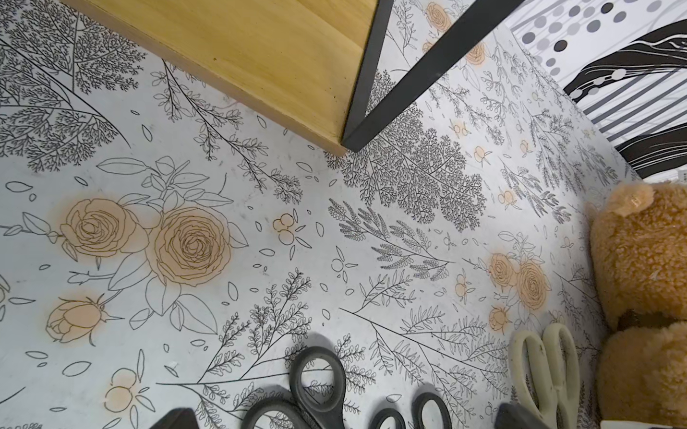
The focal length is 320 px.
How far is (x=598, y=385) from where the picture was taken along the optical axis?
11.58 inches

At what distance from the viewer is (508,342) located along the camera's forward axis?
262 mm

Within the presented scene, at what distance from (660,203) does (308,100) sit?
1.007 feet

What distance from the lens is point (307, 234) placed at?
0.201 metres

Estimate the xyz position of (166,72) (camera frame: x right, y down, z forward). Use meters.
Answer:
(-0.098, -0.073, 0.184)

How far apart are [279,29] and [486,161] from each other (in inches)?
7.90

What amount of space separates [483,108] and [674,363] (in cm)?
23.5

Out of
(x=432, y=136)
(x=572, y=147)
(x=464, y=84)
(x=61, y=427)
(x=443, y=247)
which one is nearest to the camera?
(x=61, y=427)

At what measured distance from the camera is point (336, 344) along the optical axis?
0.634ft

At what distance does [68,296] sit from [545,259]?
35.5 centimetres

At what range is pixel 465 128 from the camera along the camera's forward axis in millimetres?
295

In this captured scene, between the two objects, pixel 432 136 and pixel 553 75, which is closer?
pixel 432 136

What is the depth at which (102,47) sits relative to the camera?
0.172 meters

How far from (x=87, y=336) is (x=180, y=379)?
0.146ft

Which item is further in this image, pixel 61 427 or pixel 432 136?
pixel 432 136

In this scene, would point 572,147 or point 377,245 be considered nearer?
point 377,245

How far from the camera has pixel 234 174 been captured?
0.618ft

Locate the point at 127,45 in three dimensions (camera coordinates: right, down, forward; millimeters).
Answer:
(-115, -83, 178)

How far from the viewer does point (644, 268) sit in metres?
0.280

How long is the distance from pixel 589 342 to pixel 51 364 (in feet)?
1.360

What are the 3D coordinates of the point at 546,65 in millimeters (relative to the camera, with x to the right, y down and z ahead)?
(244, -167, 405)

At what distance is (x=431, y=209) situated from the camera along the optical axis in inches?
10.00

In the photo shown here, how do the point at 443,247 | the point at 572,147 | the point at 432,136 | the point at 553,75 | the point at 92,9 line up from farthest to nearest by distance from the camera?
the point at 553,75 > the point at 572,147 > the point at 432,136 > the point at 443,247 > the point at 92,9
